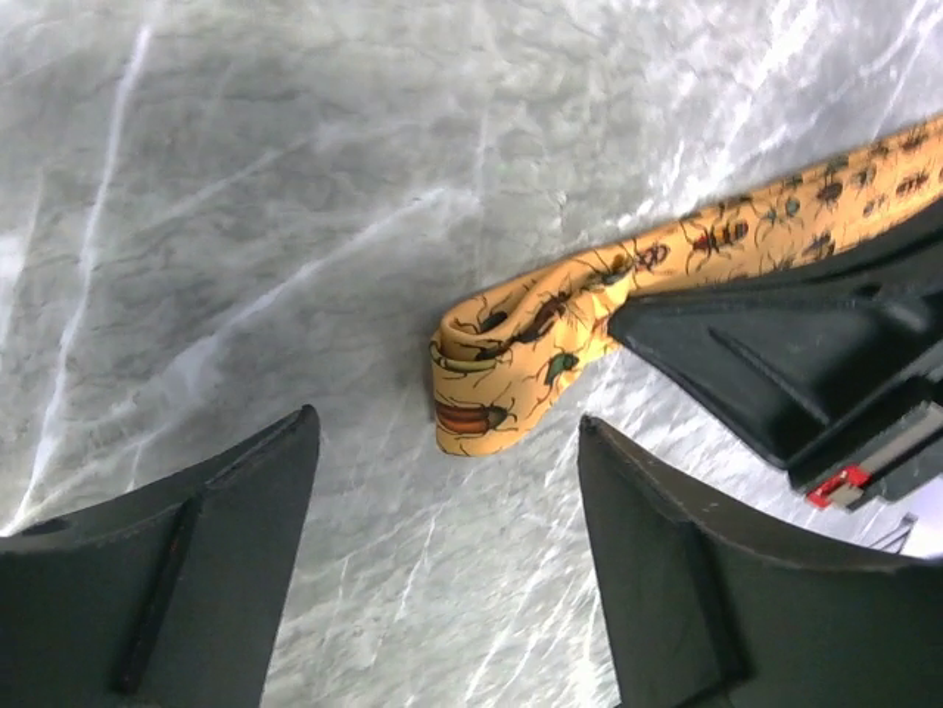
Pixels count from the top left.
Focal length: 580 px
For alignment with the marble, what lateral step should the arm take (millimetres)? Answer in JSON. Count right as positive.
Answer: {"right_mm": -46}
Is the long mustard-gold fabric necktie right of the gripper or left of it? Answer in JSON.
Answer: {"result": "right"}
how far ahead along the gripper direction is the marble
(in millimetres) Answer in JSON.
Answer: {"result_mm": 35}
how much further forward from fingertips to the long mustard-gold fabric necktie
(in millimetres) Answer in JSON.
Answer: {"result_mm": 31}
